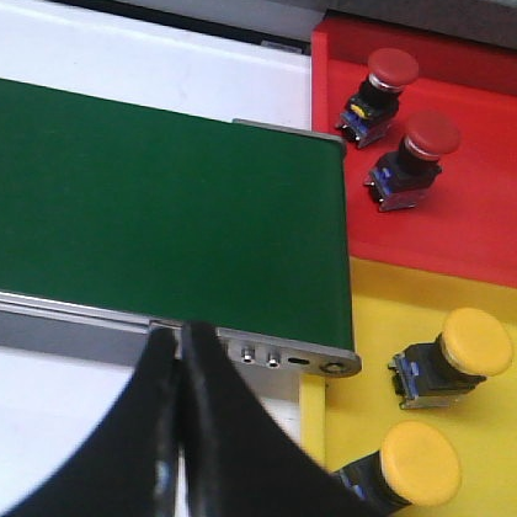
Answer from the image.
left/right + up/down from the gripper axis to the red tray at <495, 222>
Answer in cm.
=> 23.8 centimetres right, then 10.4 centimetres down
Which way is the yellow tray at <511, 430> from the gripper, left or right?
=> right
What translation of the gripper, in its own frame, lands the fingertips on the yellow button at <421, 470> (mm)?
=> 107 millimetres right, then 140 millimetres down, then 123 millimetres forward
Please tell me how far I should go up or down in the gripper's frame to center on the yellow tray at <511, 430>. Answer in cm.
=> 18.8 centimetres down
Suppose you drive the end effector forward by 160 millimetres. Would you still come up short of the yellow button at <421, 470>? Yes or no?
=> no
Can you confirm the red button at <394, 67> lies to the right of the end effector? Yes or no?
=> yes
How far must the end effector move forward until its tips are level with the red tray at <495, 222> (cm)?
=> 33.9 centimetres
